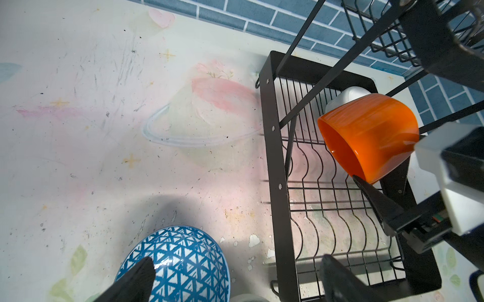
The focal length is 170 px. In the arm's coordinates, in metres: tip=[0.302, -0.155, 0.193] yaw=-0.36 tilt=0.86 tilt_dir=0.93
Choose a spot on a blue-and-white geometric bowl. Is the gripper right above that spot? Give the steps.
Blue-and-white geometric bowl: pixel (192, 277)
Spot straight below the gripper: (205, 242)
Gap right in the picture ≈ -0.008 m
Gap up in the picture ≈ -0.041 m
Picture right, in the arm's axes = (cos(yaw), sin(yaw)) = (cos(-0.36), sin(-0.36)) = (0.936, -0.352)
Picture up, in the arm's axes = (-sin(yaw), cos(yaw)) = (0.352, 0.936)
Move = gap right * picture right + gap up * picture up = -0.008 * (0.936, -0.352) + (-0.041) * (0.352, 0.936) = (-0.022, -0.036) m
Target = tip + move = (0.302, -0.155) + (-0.022, -0.036) = (0.280, -0.191) m
Length of the move = sqrt((-0.022)^2 + (-0.036)^2) = 0.042 m
Lined up (within 0.02 m)? 0.042 >= 0.02, so no
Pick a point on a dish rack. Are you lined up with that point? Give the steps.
Dish rack: pixel (325, 220)
Spot straight below the gripper: (205, 242)
Gap right in the picture ≈ 0.237 m
Gap up in the picture ≈ 0.026 m
Picture right, in the arm's axes = (cos(yaw), sin(yaw)) = (cos(-0.36), sin(-0.36)) = (0.936, -0.352)
Picture up, in the arm's axes = (-sin(yaw), cos(yaw)) = (0.352, 0.936)
Move = gap right * picture right + gap up * picture up = 0.237 * (0.936, -0.352) + 0.026 * (0.352, 0.936) = (0.231, -0.059) m
Target = tip + move = (0.302, -0.155) + (0.231, -0.059) = (0.533, -0.214) m
Length of the move = sqrt(0.231^2 + (-0.059)^2) = 0.238 m
Lined up (within 0.02 m)? 0.238 >= 0.02, so no
